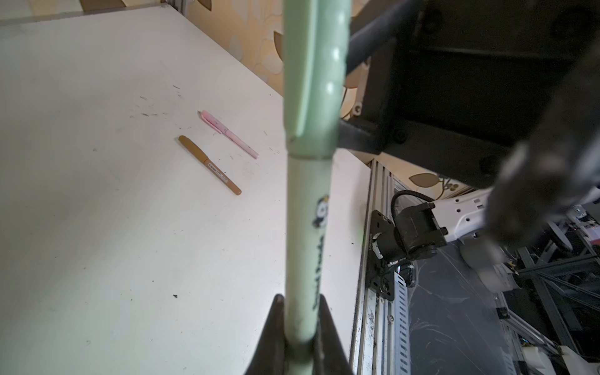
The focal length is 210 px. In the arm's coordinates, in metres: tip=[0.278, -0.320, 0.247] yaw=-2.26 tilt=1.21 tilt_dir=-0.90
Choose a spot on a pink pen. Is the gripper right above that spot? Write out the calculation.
Pink pen: at (209, 119)
Spot straight below the gripper: (206, 348)
Offset right in the image ≈ -0.089 m
Offset up in the image ≈ 0.347 m
Image right, in the arm's axes = (cos(yaw), sin(yaw)) = (cos(-2.26), sin(-2.26)) = (-0.636, -0.772)
Image up, in the arm's axes = (-sin(yaw), cos(yaw)) = (0.772, -0.636)
Move = offset right · image right + offset up · image up = -0.089 · (-0.636, -0.772) + 0.347 · (0.772, -0.636) = (0.324, -0.152) m
Goal = tip + move = (0.278, -0.320) + (0.324, -0.152) = (0.602, -0.472) m
Distance to move = √(0.324² + (-0.152)²) = 0.358 m
Lined up (within 0.02 m)? 0.358 ≥ 0.02, so no
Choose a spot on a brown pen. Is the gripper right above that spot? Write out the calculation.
Brown pen: at (184, 139)
Spot straight below the gripper: (206, 348)
Offset right in the image ≈ -0.112 m
Offset up in the image ≈ 0.274 m
Image right, in the arm's axes = (cos(yaw), sin(yaw)) = (cos(-2.26), sin(-2.26)) = (-0.636, -0.772)
Image up, in the arm's axes = (-sin(yaw), cos(yaw)) = (0.772, -0.636)
Move = offset right · image right + offset up · image up = -0.112 · (-0.636, -0.772) + 0.274 · (0.772, -0.636) = (0.283, -0.088) m
Goal = tip + move = (0.278, -0.320) + (0.283, -0.088) = (0.561, -0.408) m
Distance to move = √(0.283² + (-0.088)²) = 0.296 m
Lined up (within 0.02 m)? 0.296 ≥ 0.02, so no
